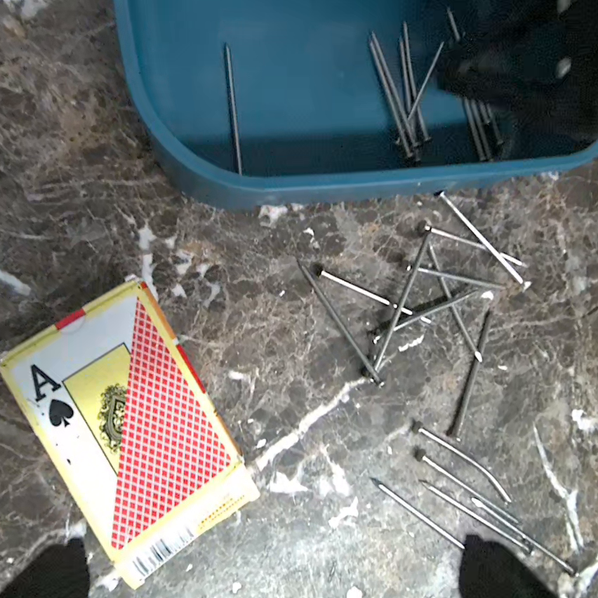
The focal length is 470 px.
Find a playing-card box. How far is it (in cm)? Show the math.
Position in the image: (102, 379)
Edge pixels: (66, 317), (195, 537)
Apparent size = sqrt((195 - 66)**2 + (537 - 317)**2) = 255 px
True size ~ 10.4 cm
Distance from the camera = focal length * true size / apparent size = 470 * 10.4 / 255 = 19.2 cm
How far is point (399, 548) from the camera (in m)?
0.246
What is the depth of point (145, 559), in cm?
19.7
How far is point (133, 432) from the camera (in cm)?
20.2
